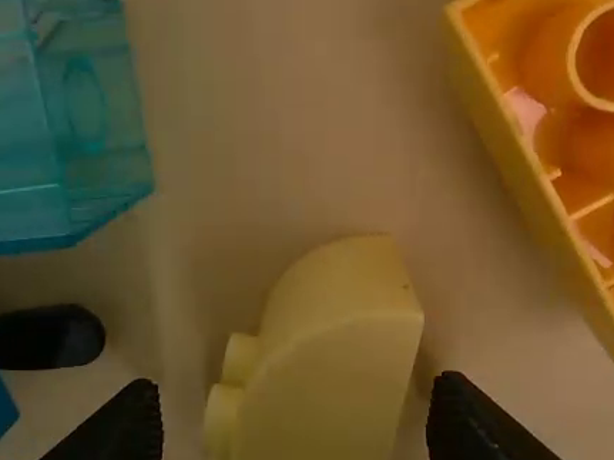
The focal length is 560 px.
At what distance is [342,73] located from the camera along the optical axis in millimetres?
89

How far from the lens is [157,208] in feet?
0.32

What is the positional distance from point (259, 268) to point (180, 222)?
16 mm

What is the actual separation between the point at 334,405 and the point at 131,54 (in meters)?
0.06

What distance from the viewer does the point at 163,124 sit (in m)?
0.09

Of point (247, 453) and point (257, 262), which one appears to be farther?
point (257, 262)

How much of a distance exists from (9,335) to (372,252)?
68 millimetres

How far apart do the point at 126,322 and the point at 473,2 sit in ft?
0.26

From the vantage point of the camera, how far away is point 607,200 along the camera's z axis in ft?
0.24

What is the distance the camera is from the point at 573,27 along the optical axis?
0.07 metres

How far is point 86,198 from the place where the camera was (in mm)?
72

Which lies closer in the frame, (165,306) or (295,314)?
(295,314)

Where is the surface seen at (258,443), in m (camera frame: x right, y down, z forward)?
(-0.007, 0.029, 0.075)

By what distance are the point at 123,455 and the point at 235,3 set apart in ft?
0.23

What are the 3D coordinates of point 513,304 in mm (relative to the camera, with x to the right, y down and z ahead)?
(36, 13, 99)

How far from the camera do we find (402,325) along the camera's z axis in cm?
7.0

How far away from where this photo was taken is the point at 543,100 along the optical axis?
0.08 metres

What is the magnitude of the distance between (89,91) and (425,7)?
0.05 meters

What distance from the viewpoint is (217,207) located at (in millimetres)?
96

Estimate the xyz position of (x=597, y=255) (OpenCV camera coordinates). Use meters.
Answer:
(0.046, 0.004, 0.089)
